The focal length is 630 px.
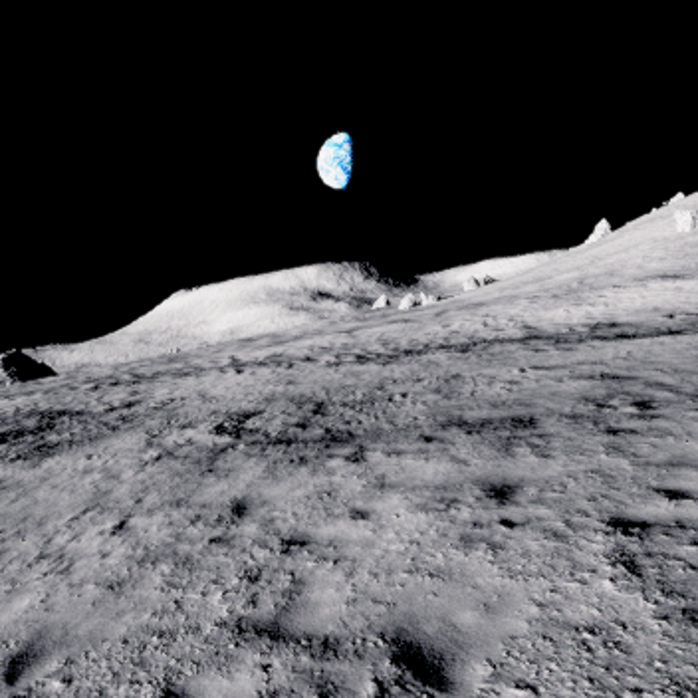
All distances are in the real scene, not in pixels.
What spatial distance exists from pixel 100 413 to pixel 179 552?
925 inches

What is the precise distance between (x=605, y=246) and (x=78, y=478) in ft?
239

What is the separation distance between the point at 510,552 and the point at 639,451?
3.74 metres

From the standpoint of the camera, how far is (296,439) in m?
15.3

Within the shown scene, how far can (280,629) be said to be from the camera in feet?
19.8

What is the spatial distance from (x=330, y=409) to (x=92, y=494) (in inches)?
286

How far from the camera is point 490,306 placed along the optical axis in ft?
175

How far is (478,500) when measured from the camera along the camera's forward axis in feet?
27.8

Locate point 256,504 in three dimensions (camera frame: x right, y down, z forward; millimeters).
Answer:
(-1436, 2523, 10428)

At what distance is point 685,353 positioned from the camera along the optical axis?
1704cm

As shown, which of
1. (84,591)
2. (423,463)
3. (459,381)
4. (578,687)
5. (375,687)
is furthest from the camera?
(459,381)

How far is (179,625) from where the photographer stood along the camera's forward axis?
21.7 ft

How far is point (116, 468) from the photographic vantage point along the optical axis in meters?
15.9

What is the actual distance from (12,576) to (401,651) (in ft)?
21.4

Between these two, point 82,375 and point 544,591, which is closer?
point 544,591

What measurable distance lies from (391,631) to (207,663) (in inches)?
64.7

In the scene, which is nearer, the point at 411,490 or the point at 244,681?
the point at 244,681

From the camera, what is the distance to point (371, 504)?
364 inches

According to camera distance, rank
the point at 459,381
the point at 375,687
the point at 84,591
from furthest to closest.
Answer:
the point at 459,381, the point at 84,591, the point at 375,687

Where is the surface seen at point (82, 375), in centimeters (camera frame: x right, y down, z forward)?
(-3216, 339, 8145)

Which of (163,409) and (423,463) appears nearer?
(423,463)

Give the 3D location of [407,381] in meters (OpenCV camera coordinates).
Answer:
(2.12, 1.17, 21.99)

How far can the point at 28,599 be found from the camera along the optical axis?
824 cm
